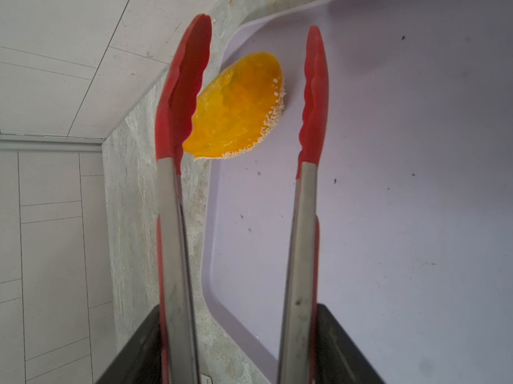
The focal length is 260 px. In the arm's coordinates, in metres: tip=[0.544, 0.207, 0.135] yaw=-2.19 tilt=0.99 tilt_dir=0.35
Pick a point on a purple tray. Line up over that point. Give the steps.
Purple tray: at (443, 161)
Where the gripper would land: (367, 261)
Error right in the image ≈ 0.039 m
Error up in the image ≈ 0.055 m
Image right, in the arm's axes = (cos(yaw), sin(yaw)) = (cos(-2.19), sin(-2.19)) = (-0.580, -0.814)
Image up, in the arm's axes = (-sin(yaw), cos(yaw)) = (0.814, -0.580)
Move = error right × image right + error up × image up = 0.039 × (-0.580, -0.814) + 0.055 × (0.814, -0.580) = (0.022, -0.064) m
Target = tip + move = (0.544, 0.207) + (0.022, -0.064) = (0.566, 0.143) m
Length of the move = √(0.022² + (-0.064)²) = 0.068 m
Lined up to begin with (within 0.02 m)? 0.068 ≥ 0.02, so no
